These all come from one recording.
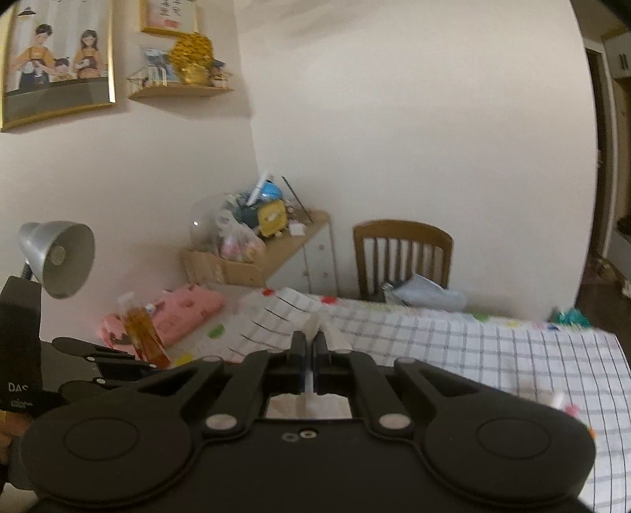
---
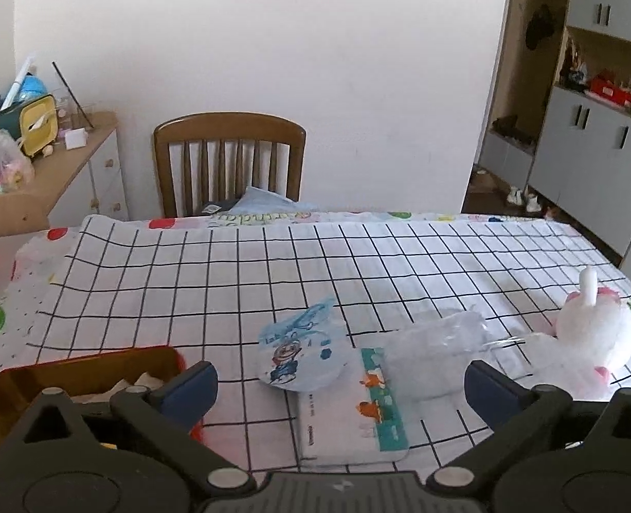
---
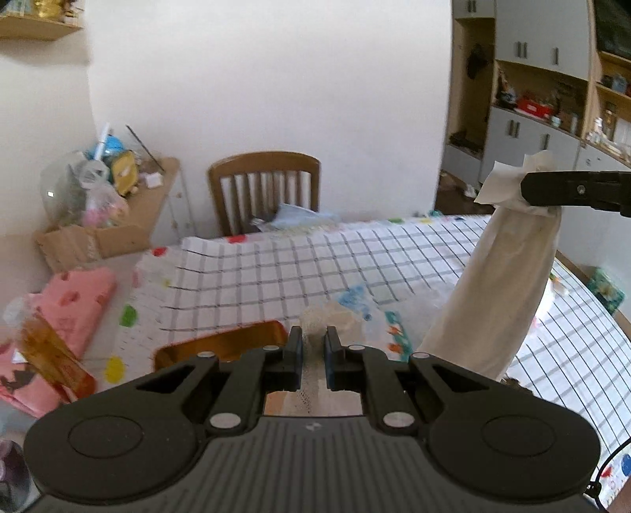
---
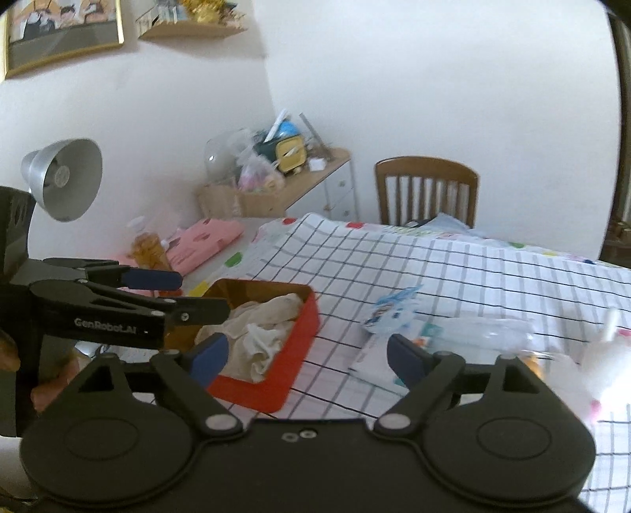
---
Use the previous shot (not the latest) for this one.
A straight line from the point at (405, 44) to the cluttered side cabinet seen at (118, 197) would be 1269 mm long.
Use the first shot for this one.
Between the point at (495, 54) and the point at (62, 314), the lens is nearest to the point at (62, 314).
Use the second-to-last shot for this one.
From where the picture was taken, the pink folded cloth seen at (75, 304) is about 447 mm away.
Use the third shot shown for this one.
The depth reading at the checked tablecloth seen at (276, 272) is 555 mm.
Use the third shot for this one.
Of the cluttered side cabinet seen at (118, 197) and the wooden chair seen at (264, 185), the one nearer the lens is the cluttered side cabinet.
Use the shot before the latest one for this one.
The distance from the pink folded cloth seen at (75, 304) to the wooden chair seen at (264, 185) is 906 mm.
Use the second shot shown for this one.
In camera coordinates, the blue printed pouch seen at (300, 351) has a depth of 334 mm.
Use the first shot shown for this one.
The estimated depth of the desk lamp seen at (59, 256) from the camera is 368 mm.
